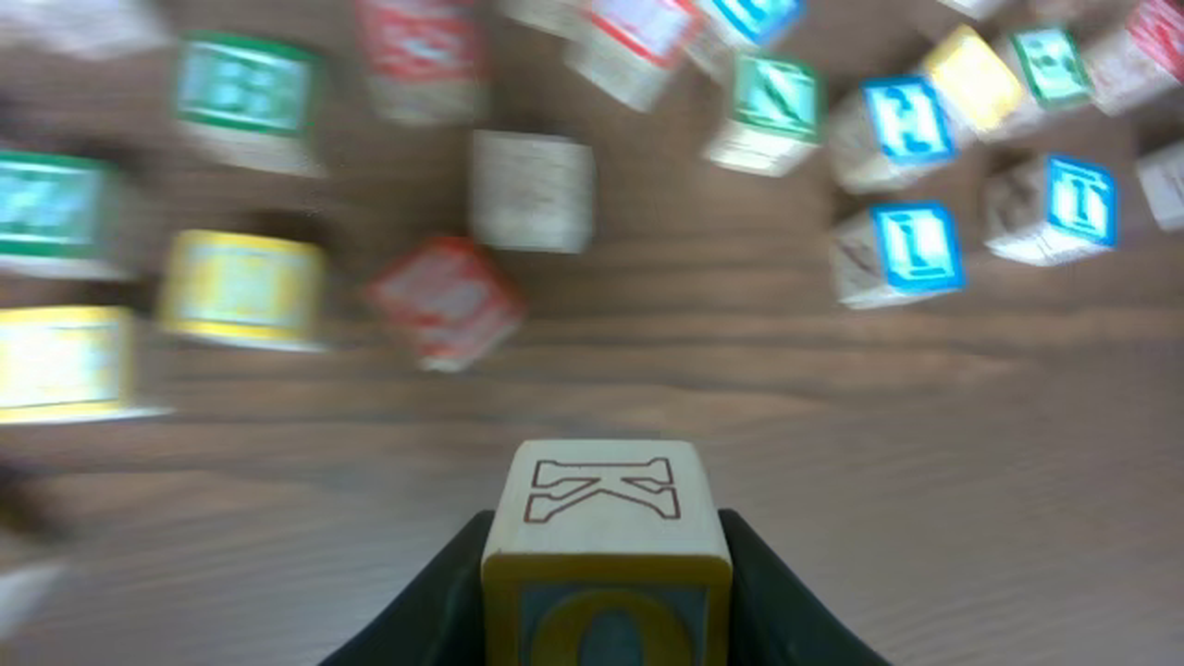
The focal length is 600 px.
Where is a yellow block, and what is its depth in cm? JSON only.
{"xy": [245, 278], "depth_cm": 17.1}
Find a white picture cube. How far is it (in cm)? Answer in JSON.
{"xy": [1055, 197], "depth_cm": 23.1}
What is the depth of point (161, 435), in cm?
18.8
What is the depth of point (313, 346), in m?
0.20
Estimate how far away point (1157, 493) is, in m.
0.26
